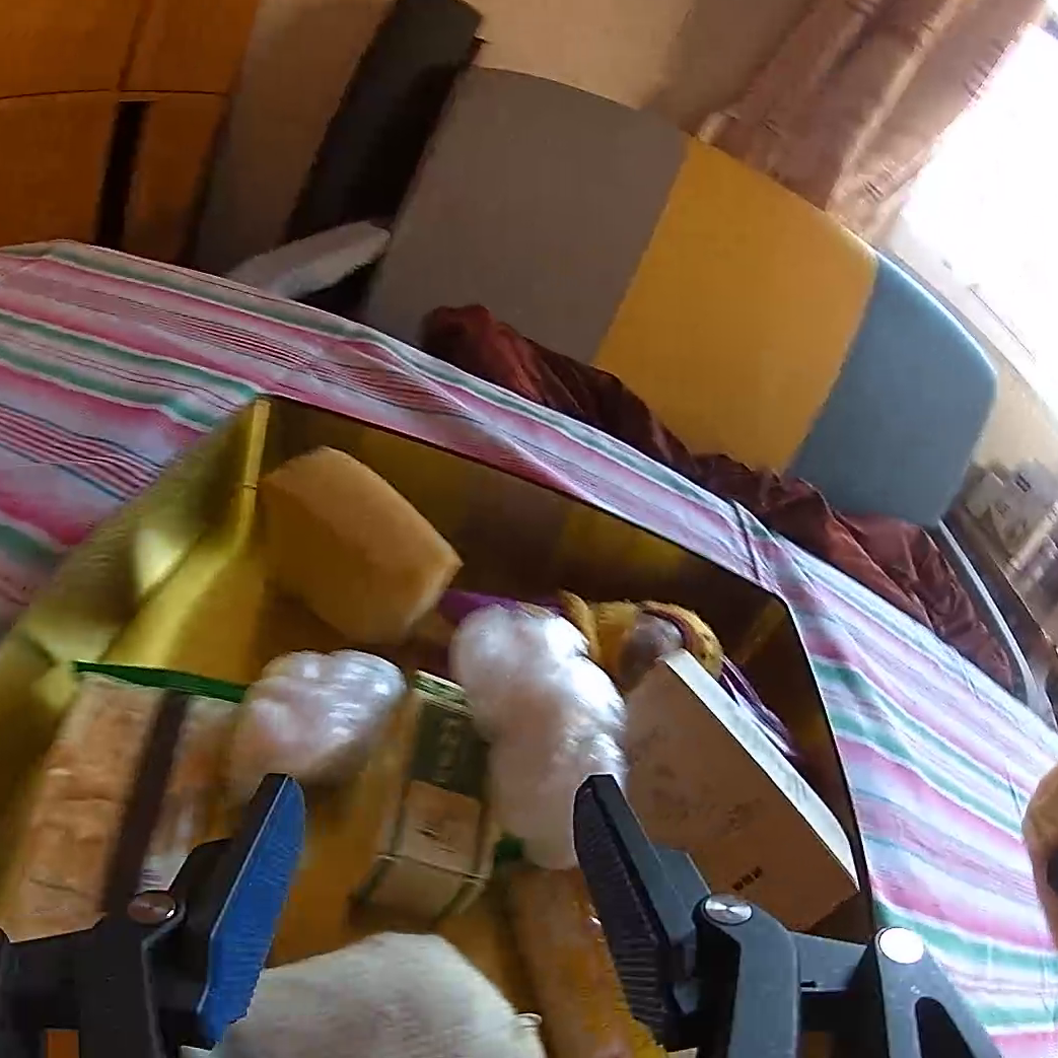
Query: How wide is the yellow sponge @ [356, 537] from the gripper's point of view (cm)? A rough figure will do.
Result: 8 cm
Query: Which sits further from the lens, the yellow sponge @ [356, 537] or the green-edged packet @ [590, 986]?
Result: The yellow sponge
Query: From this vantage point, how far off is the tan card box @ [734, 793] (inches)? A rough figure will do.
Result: 6 in
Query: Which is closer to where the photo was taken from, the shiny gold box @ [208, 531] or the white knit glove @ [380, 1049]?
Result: The white knit glove
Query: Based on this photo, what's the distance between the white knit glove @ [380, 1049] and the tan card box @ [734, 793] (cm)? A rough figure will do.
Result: 12 cm
